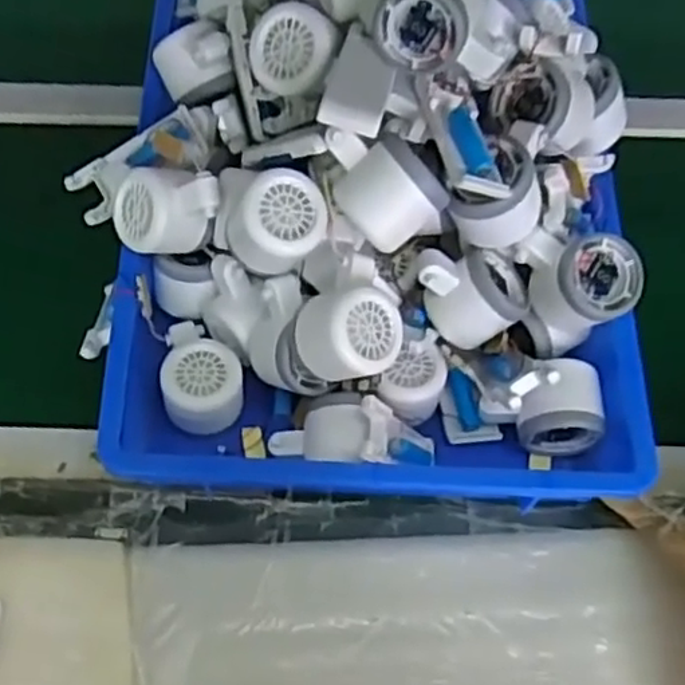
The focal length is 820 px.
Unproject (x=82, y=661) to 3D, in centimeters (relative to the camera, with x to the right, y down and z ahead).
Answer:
(-17.0, 20.9, 50.6)

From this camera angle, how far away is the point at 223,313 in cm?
60.6

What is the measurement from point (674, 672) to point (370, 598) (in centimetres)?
19.9

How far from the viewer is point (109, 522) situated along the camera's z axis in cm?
56.2

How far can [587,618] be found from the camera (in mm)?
555

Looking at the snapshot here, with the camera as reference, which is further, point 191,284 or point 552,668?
point 191,284

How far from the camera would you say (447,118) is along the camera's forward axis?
0.54 meters

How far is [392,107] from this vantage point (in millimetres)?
559

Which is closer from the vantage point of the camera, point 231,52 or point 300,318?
point 300,318

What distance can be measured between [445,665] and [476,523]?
0.10 meters

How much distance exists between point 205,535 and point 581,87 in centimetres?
40.6

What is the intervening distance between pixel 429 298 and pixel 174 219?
188 millimetres

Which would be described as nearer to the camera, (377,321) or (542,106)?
(377,321)

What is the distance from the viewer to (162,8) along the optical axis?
72.5 centimetres

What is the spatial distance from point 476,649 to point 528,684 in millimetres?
39

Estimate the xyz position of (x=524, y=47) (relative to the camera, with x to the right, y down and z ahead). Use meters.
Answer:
(0.117, -0.190, 0.567)

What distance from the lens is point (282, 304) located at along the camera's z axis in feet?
1.85

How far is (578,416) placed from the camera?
571mm

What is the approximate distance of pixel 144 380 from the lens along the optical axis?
0.58 metres

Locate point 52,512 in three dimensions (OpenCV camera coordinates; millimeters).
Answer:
(-209, 123, 564)

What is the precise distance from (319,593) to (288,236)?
24.2cm
